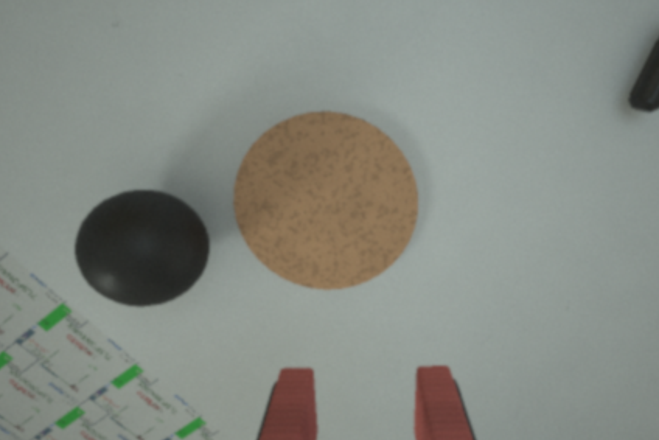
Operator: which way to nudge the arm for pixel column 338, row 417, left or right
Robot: Left
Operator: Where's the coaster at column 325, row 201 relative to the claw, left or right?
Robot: Left
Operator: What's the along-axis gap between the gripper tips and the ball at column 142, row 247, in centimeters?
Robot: 6.9 cm
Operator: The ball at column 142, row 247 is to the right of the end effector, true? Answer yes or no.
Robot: No
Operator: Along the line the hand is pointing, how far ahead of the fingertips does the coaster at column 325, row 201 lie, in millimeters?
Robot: 119 mm
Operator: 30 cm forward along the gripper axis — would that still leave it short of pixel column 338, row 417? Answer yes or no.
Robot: No
